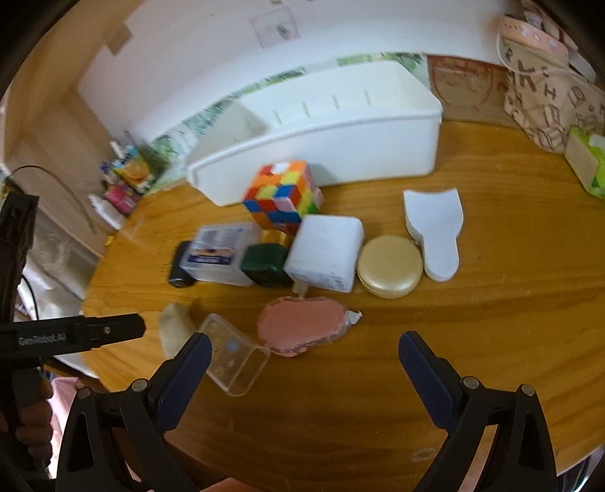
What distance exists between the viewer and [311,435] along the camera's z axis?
5.62 inches

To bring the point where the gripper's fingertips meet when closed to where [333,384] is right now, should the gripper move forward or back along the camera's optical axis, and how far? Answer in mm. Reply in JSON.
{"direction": "forward", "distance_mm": 30}

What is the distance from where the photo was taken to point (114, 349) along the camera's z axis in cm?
26.1

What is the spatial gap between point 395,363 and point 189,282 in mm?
232

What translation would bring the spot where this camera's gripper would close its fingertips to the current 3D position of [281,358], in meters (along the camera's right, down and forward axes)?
(-0.022, 0.039, 0.053)

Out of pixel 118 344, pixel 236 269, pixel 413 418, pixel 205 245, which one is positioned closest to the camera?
pixel 413 418

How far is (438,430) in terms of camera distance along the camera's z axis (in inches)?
4.51

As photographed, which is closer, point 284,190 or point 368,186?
point 284,190

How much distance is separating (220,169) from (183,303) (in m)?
0.165

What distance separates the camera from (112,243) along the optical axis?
457 mm

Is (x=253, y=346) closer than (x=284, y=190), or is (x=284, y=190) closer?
(x=253, y=346)

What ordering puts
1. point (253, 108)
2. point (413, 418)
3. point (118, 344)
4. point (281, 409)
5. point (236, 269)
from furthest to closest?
point (253, 108)
point (118, 344)
point (236, 269)
point (281, 409)
point (413, 418)

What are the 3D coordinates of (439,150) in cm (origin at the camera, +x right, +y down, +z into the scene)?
(17.2, -15.2, 23.9)

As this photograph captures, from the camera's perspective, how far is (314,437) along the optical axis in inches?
5.56

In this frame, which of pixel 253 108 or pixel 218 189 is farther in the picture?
pixel 253 108

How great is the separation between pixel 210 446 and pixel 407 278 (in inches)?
8.99

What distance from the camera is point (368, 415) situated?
0.455 ft

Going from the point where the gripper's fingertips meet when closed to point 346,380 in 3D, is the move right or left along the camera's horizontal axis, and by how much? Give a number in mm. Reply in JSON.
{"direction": "right", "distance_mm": 28}

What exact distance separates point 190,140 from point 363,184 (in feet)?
1.547

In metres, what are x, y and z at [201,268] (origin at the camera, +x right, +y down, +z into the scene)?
(-0.106, 0.001, 0.219)

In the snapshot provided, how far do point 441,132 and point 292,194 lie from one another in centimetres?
25.6

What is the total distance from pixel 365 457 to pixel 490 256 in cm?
19.4

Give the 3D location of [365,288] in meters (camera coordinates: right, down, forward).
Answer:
(0.049, 0.017, 0.189)

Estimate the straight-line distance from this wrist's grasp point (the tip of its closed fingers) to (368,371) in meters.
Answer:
0.065

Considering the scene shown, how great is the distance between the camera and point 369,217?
22.4 cm

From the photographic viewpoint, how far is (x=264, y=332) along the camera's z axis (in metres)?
0.182

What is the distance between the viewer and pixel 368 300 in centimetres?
18.4
